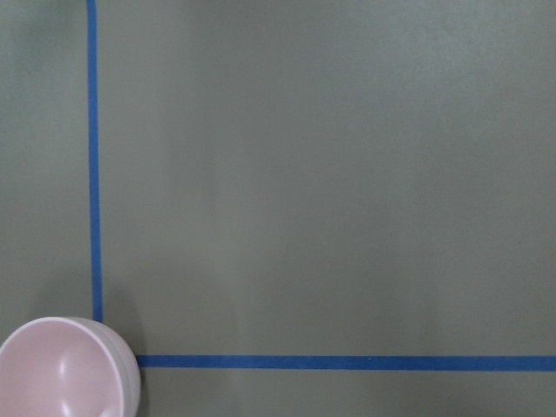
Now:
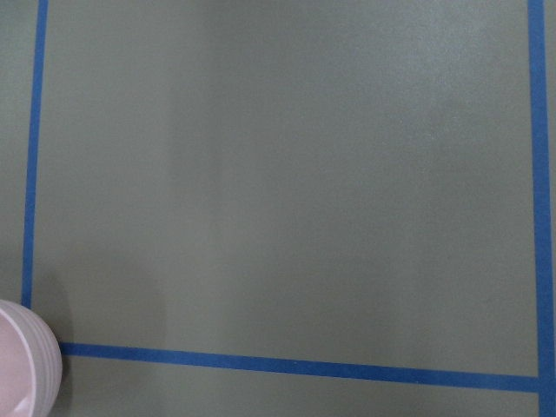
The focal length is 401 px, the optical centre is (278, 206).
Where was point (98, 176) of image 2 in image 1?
[158, 193]
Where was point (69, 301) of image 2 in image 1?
[140, 315]
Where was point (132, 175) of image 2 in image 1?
[191, 189]
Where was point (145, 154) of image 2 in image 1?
[202, 167]
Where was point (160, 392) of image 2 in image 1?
[236, 397]
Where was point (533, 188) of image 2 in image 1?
out of view
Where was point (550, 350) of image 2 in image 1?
out of view
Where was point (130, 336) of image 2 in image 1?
[202, 344]
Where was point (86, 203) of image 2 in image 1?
[149, 219]
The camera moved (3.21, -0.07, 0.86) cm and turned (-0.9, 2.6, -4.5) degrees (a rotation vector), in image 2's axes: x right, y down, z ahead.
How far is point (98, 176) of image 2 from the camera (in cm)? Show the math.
Same point in image 1: (158, 193)
Lens distortion: small
With the camera's turn undone = (158, 193) rotated by (0.9, -2.6, 4.5) degrees = (139, 176)
Shift in x = 139 − 98 = 41 px
Pixels from centre = 139 − 278 = -139 px
Depth = (focal length × move right − pixels from centre × move ahead) ÷ shift = (401 × 3.21 − (-139) × 0.86) ÷ 41 = (1287.21 − (-119.54)) ÷ 41 = 1406.75 ÷ 41 = 34.3 cm
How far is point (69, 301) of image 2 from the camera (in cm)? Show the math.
Same point in image 1: (140, 315)
Lens distortion: small
With the camera's turn undone = (140, 315) rotated by (0.9, -2.6, 4.5) degrees = (112, 298)
Shift in x = 112 − 69 = 43 px
Pixels from centre = 112 − 278 = -166 px
Depth = (focal length × move right − pixels from centre × move ahead) ÷ shift = (401 × 3.21 − (-166) × 0.86) ÷ 43 = (1287.21 − (-142.76)) ÷ 43 = 1429.97 ÷ 43 = 33.3 cm
